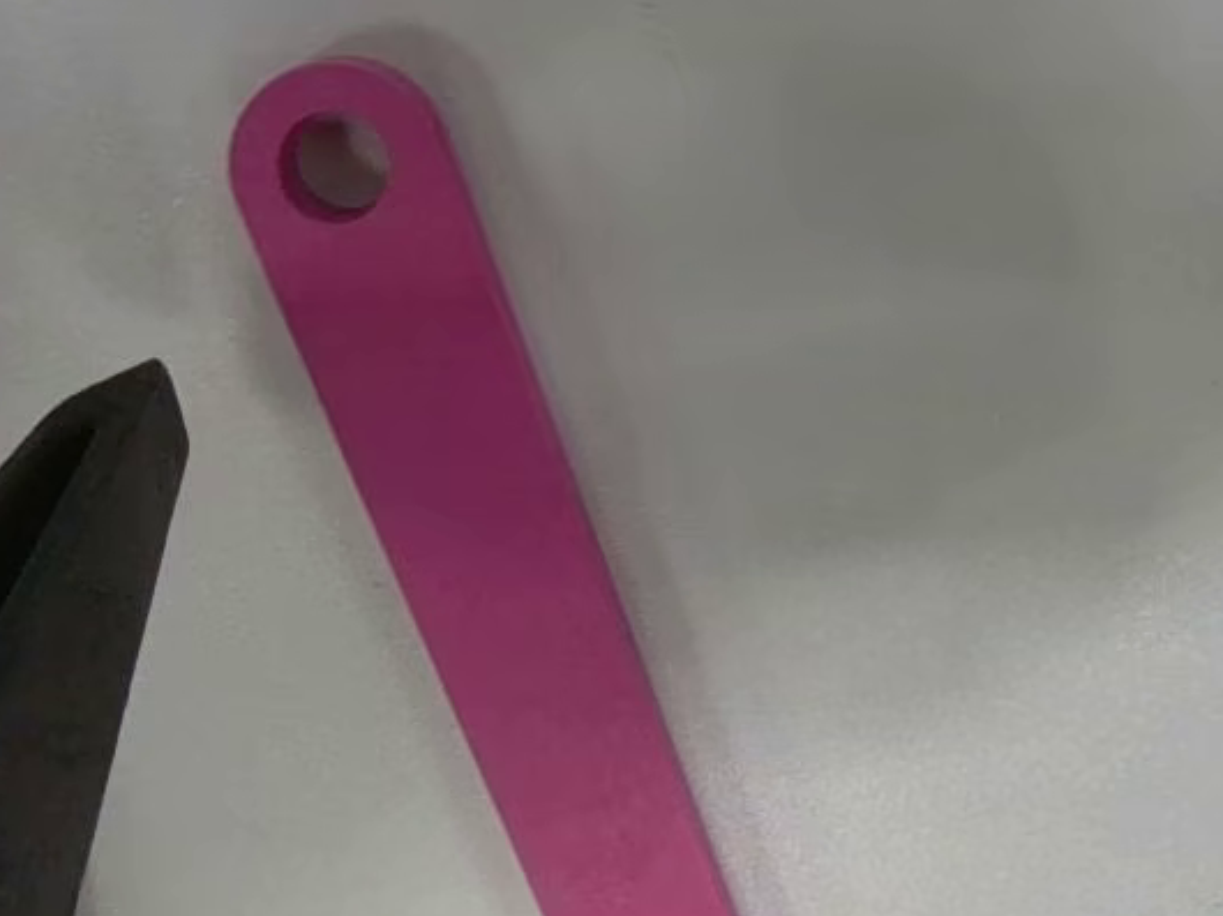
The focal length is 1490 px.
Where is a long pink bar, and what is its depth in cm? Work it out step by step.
Position in the image: (388, 291)
Edge pixels: (437, 670), (617, 598)
Span in pixels = √((617 − 437)² + (670 − 598)²) = 194 px
Actual span ≈ 1.8 cm
Distance from the camera = focal length × actual span ÷ span in pixels = 1490 × 1.8 ÷ 194 = 13.8 cm
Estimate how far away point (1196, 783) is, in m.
0.159
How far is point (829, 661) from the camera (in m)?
0.150
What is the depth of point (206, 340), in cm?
13.4
